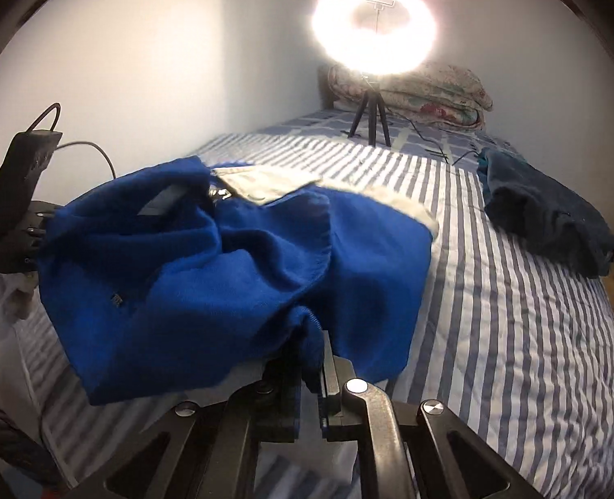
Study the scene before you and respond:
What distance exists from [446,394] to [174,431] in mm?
176

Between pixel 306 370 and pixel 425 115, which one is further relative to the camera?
pixel 425 115

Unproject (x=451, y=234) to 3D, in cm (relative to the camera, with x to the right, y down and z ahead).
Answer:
(18.8, -2.3, 28.8)

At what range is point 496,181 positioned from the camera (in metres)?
0.293

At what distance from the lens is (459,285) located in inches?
8.75

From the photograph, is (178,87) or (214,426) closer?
(214,426)

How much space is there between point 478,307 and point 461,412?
11.0 cm

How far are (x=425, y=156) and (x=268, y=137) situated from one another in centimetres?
41.0

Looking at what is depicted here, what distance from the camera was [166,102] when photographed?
0.462 metres

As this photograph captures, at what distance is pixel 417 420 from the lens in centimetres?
5.8

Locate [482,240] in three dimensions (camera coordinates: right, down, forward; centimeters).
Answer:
(23.7, -1.7, 28.0)

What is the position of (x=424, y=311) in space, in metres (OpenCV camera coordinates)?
(0.105, 0.053, 0.201)

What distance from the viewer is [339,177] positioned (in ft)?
1.312

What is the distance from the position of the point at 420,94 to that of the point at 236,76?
29.96 inches

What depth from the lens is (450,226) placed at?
302 millimetres

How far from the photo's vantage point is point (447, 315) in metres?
0.196

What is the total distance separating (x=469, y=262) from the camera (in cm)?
24.8

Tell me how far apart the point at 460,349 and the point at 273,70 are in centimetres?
95.4

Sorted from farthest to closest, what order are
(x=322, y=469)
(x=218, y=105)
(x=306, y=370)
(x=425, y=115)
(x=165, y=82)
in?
(x=425, y=115)
(x=218, y=105)
(x=165, y=82)
(x=322, y=469)
(x=306, y=370)

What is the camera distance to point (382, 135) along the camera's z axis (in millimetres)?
683

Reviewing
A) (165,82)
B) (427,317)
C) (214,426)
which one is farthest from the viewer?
(165,82)

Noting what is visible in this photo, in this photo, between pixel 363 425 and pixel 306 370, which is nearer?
pixel 363 425

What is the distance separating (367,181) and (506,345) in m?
0.309
